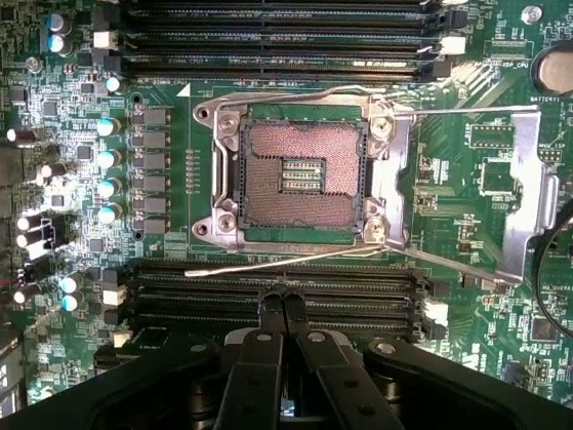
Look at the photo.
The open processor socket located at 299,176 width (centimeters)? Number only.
8.4

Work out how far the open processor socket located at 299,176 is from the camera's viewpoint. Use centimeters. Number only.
19.0

